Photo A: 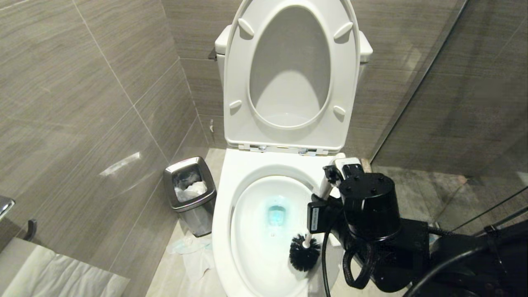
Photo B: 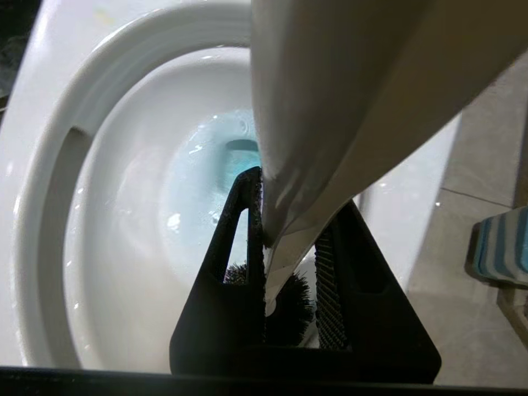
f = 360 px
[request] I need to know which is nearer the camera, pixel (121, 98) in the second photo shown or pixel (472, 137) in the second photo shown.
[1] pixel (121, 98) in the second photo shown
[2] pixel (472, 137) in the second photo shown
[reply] [1]
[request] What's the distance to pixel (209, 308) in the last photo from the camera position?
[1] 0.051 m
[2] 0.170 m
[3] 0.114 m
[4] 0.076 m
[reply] [4]
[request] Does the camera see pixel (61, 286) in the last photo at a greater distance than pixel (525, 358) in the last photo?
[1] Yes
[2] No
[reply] [2]
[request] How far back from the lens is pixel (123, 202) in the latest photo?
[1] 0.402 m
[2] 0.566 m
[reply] [1]
